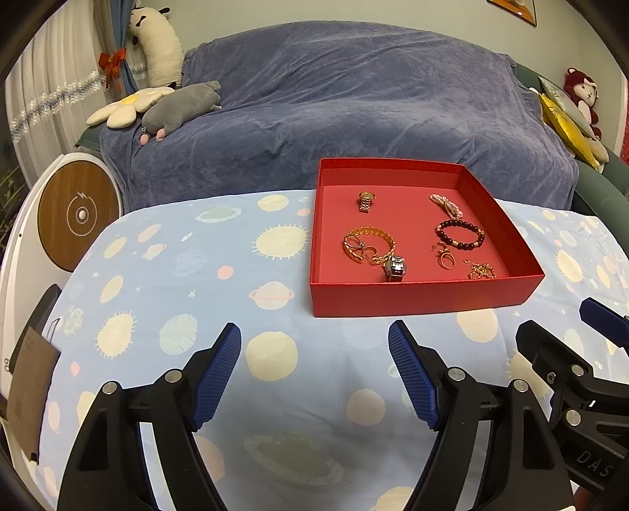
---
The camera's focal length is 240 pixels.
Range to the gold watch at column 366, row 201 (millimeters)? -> 320 mm
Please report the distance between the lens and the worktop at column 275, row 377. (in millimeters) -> 181 mm
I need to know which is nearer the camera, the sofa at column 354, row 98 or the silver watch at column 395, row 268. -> the silver watch
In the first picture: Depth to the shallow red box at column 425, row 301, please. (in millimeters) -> 195 mm
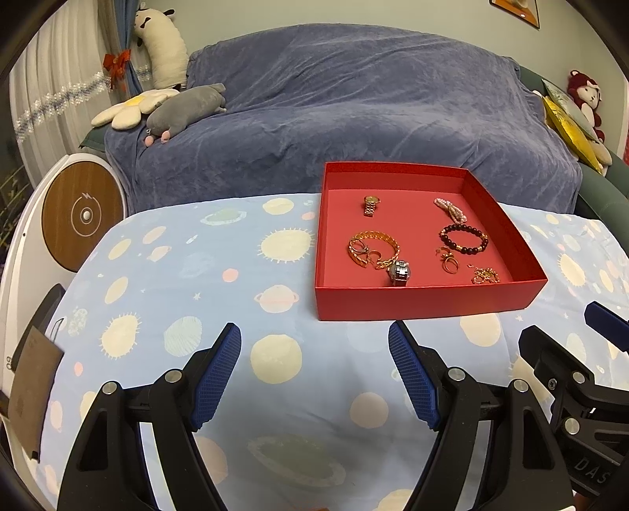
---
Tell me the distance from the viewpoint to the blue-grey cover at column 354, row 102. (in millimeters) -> 860 mm
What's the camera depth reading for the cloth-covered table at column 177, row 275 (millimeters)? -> 271 mm
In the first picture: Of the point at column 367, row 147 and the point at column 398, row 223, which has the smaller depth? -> the point at column 398, row 223
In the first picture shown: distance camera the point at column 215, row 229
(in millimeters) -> 319 mm
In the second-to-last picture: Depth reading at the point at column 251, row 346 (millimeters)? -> 201 mm
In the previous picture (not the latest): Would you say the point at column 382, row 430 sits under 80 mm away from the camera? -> no
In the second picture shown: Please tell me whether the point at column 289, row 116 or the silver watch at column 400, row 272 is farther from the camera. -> the point at column 289, row 116
